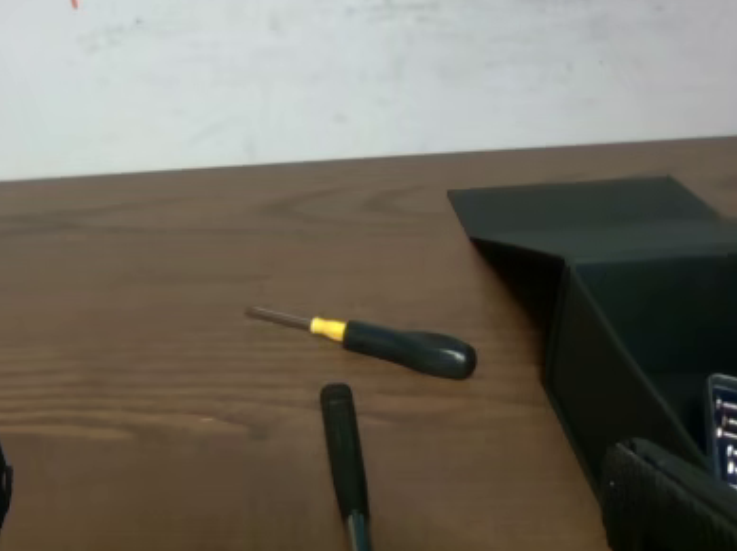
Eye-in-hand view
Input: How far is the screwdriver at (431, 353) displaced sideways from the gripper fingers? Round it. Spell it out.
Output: seven centimetres to the right
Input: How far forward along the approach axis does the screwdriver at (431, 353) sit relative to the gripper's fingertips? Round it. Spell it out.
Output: twenty-one centimetres
